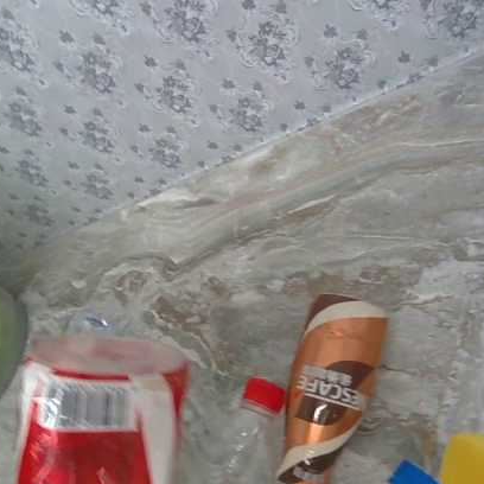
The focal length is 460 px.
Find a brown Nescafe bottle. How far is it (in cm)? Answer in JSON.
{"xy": [337, 358], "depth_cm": 31.4}
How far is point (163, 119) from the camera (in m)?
0.55
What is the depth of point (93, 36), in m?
0.46
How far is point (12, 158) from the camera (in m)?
0.60
